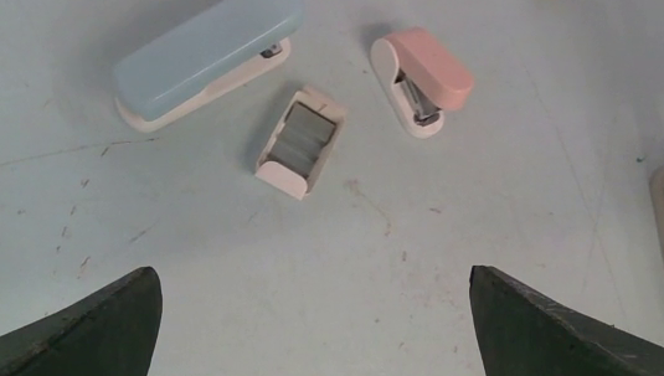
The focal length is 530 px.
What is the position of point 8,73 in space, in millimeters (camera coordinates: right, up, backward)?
(-165, 58, -269)

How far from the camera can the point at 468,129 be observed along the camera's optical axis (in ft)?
1.174

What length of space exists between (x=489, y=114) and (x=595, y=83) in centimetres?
10.6

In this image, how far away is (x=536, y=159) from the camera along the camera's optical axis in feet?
1.219

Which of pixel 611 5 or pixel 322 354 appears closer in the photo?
pixel 322 354

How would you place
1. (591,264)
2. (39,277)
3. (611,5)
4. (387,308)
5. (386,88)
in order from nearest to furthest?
(39,277), (387,308), (386,88), (591,264), (611,5)

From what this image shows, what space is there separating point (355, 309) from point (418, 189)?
0.086 m

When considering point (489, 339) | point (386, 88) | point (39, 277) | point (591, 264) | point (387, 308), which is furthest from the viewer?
point (591, 264)

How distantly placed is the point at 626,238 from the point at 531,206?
0.082m

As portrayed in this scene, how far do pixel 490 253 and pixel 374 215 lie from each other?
8.2 centimetres

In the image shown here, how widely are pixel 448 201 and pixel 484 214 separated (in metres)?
0.027

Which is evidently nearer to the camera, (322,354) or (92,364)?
(92,364)

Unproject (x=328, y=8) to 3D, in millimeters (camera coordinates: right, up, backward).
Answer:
(-3, 115, -347)

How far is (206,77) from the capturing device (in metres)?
0.265

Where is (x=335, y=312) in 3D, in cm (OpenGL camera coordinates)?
(0.2, -6.9, -29.3)

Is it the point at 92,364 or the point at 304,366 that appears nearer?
the point at 92,364

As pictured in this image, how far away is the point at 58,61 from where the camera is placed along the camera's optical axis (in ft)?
0.918

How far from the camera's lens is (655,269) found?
38.2 cm

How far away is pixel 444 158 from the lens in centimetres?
34.6

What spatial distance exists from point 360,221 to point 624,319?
0.661ft

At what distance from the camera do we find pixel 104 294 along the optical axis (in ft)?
0.387

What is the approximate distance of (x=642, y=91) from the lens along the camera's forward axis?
1.399ft

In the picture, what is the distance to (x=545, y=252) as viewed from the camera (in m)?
0.353
